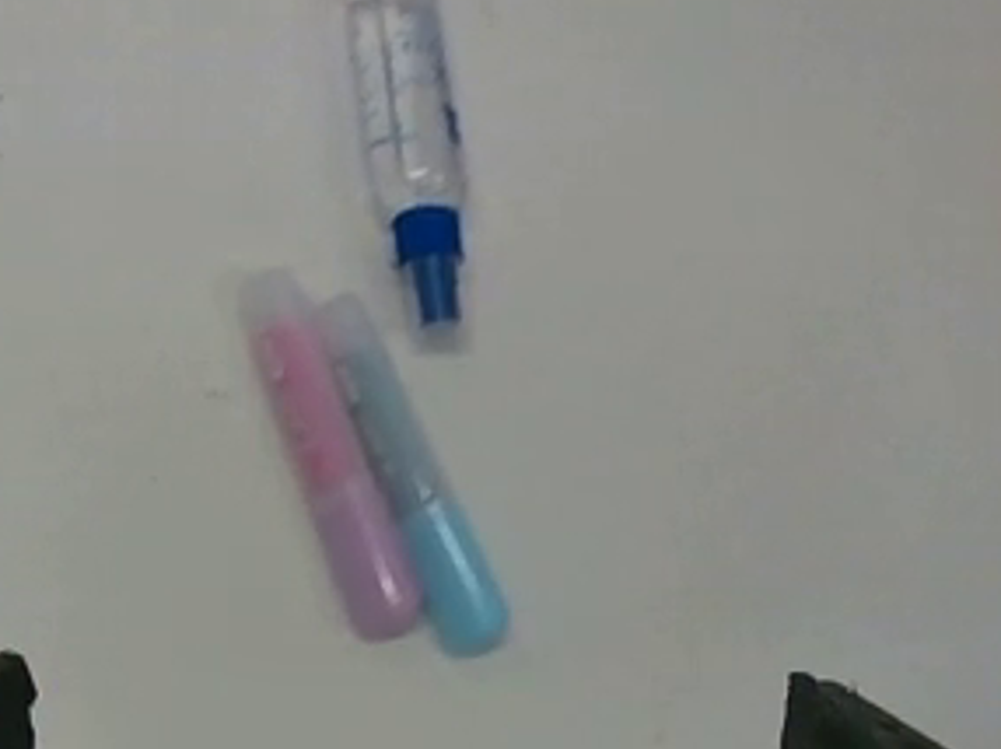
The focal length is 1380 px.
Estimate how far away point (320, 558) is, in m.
0.423
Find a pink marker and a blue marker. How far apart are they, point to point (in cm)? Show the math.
Pink marker: pixel (369, 565), depth ~ 41.2 cm
Blue marker: pixel (463, 600), depth ~ 41.7 cm
Offset across the image ~ 3.0 cm
Depth offset = 41.7 - 41.2 = 0.5 cm
Total distance = sqrt(offset across the image**2 + depth offset**2) = sqrt(3.0**2 + 0.5**2) = 3.0 cm
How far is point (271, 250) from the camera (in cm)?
44.7
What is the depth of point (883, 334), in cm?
51.4
